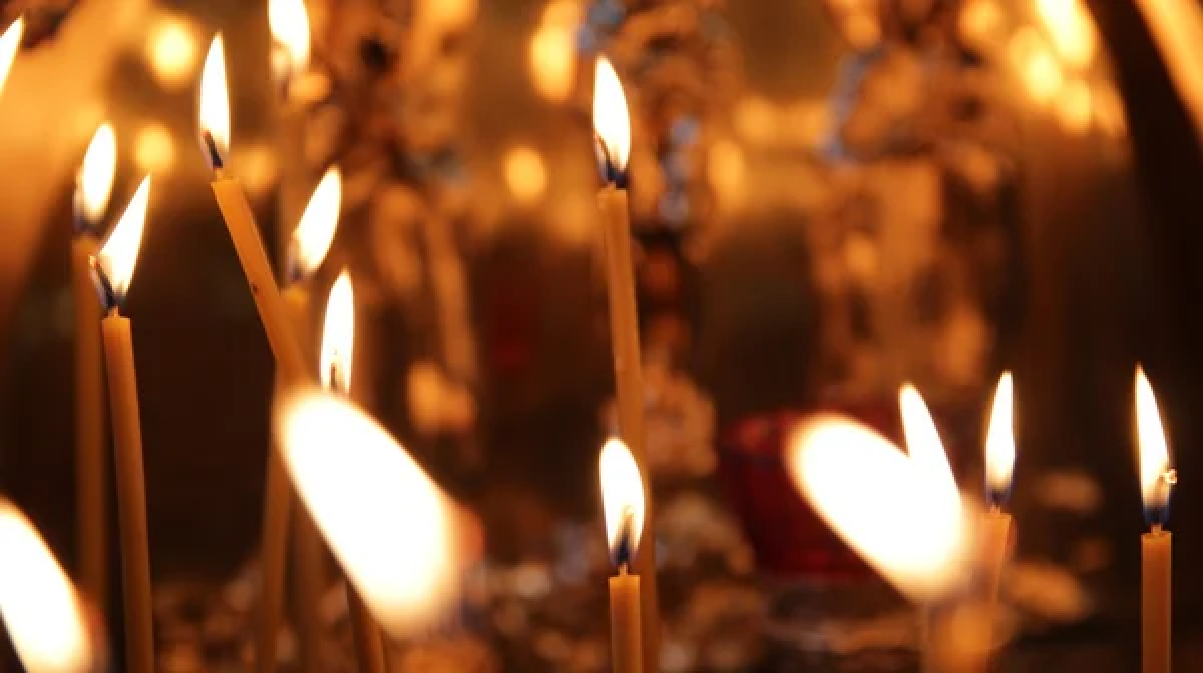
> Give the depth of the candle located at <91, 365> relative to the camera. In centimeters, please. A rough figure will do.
~51 cm
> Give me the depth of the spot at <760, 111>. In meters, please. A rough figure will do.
~0.63 m
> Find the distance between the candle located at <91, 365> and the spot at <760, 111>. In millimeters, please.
~232 mm
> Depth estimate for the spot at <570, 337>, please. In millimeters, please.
~631 mm
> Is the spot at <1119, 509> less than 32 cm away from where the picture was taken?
no
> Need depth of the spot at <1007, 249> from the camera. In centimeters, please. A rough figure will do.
~63 cm
